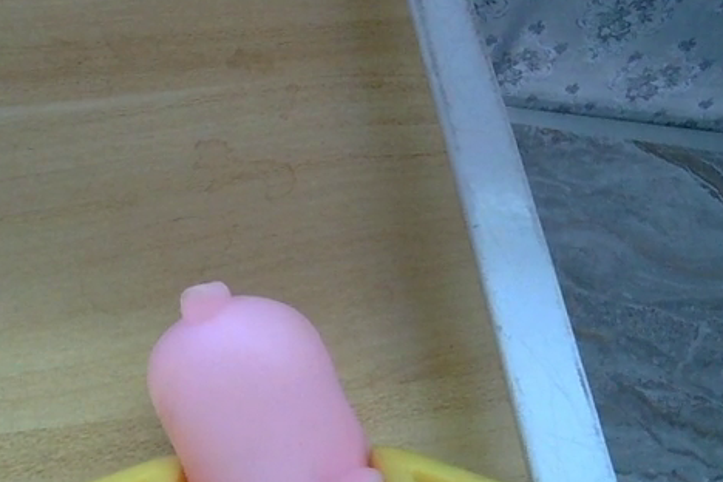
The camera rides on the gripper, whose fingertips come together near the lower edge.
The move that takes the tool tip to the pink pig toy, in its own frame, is 0.00 m left, 0.02 m up and 0.01 m back.
